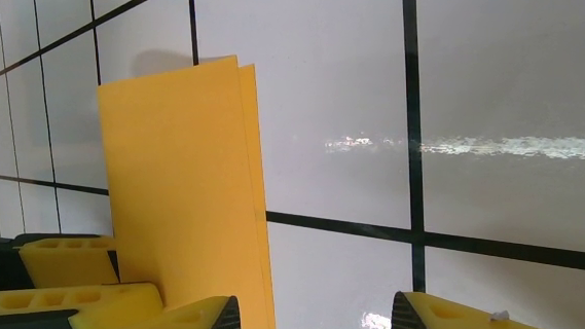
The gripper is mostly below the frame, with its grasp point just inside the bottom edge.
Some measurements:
Compared with the jaws, is the paper near <179, 182> on the left or the right?
Answer: left
Moving forward 6.5 cm along where it's aimed, does the hand stay short of the paper near <179, 182>? Yes or no?
Answer: yes
